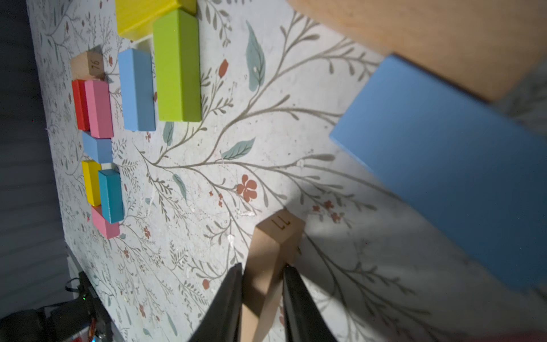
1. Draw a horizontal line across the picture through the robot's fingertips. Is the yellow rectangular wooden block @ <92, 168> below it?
No.
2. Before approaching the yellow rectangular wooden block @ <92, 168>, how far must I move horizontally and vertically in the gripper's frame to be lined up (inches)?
The alignment correction needed for the yellow rectangular wooden block @ <92, 168> in gripper coordinates is 9.8 inches left and 1.3 inches down.
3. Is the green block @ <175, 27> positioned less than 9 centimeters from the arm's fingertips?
no
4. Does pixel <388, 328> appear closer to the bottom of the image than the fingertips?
Yes.
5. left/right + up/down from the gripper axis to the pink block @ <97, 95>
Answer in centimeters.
The alignment correction needed for the pink block @ <97, 95> in the gripper frame is 19.2 centimeters left and 5.9 centimeters up.
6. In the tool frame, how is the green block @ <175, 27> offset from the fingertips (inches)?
In the end effector's own frame, reaching the green block @ <175, 27> takes a move of 2.1 inches left, 4.2 inches up and 2.8 inches forward.
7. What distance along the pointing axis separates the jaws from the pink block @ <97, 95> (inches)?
6.5 inches more.
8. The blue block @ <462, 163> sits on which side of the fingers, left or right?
My answer: right.
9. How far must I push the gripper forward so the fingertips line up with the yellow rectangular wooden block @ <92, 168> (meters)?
About 0.178 meters along the axis.
